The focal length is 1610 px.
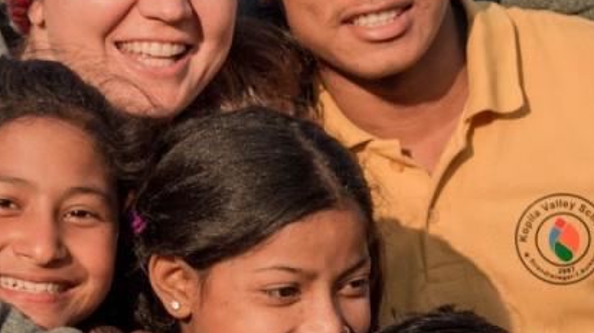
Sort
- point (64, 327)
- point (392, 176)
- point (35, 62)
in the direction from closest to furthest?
point (64, 327), point (35, 62), point (392, 176)

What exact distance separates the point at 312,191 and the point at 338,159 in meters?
0.14

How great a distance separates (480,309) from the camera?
355cm

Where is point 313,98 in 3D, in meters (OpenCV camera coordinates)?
(0.04, -0.16, 3.85)

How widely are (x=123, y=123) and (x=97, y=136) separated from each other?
11 cm

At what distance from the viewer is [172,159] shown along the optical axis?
3025 mm

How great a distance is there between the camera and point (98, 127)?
300 centimetres

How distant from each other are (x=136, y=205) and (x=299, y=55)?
0.86m

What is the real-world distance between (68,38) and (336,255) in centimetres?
86

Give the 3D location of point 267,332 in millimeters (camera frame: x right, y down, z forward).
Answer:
(-53, 297, 2872)

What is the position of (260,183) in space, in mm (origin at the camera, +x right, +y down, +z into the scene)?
(-67, 31, 2915)

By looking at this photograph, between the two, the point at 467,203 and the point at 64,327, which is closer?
the point at 64,327

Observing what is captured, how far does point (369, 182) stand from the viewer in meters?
3.66

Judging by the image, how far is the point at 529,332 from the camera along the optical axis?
140 inches

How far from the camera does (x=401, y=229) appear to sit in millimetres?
3616

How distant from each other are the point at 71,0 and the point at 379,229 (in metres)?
0.85

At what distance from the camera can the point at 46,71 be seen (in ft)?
10.2

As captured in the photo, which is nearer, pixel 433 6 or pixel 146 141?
pixel 146 141

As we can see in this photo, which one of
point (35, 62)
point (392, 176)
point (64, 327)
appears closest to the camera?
point (64, 327)

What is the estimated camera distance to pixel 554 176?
361 centimetres

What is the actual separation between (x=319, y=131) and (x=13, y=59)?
629mm

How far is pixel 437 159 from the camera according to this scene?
3.73 meters

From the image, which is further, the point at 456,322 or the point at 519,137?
the point at 519,137
